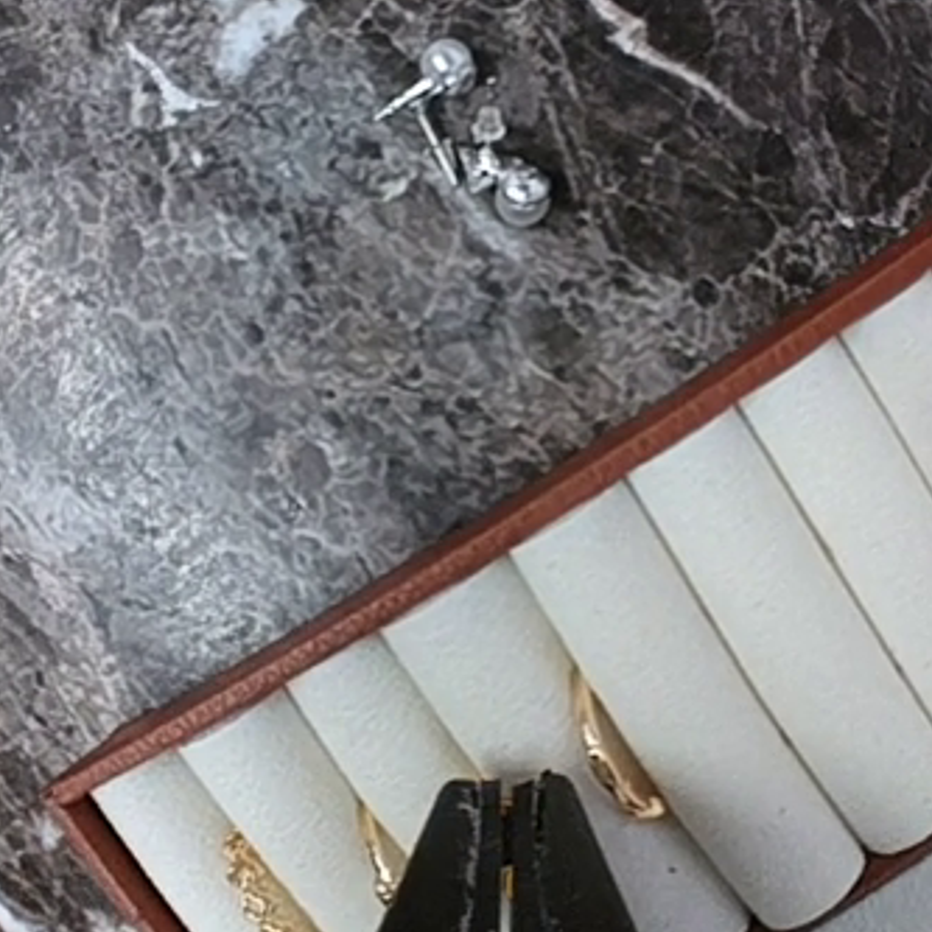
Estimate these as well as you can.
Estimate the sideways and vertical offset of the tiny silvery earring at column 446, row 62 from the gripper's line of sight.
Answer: Go 0.8 centimeters to the left and 6.6 centimeters up.
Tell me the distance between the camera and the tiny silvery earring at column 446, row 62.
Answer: Approximately 12.0 centimeters.
